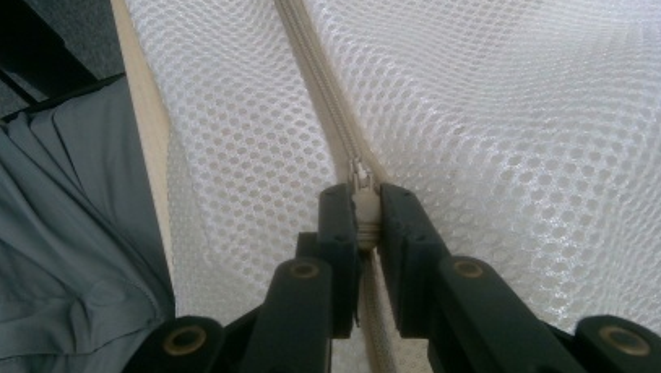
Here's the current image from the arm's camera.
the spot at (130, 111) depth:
9.0 inches
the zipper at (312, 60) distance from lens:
4.4 inches
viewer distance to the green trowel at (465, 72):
green trowel not visible
